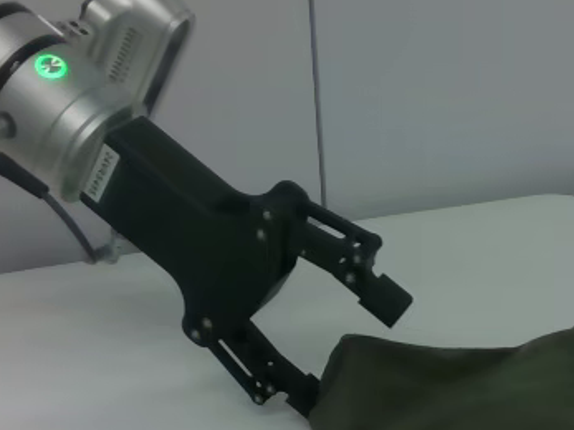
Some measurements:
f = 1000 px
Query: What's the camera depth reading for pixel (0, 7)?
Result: roughly 45.2 cm
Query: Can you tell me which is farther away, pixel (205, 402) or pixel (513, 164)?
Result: pixel (513, 164)
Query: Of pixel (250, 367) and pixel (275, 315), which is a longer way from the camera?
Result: pixel (275, 315)
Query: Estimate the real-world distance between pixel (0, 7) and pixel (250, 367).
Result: roughly 19.4 cm
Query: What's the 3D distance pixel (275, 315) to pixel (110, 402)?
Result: roughly 12.7 cm
